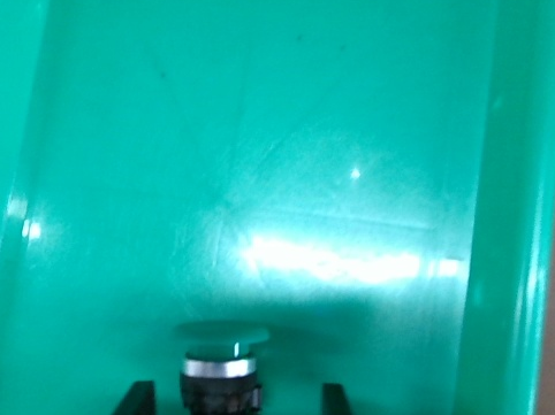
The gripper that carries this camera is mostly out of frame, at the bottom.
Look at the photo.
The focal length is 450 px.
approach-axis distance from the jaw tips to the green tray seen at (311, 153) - 4.3 cm.
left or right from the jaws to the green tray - Right.
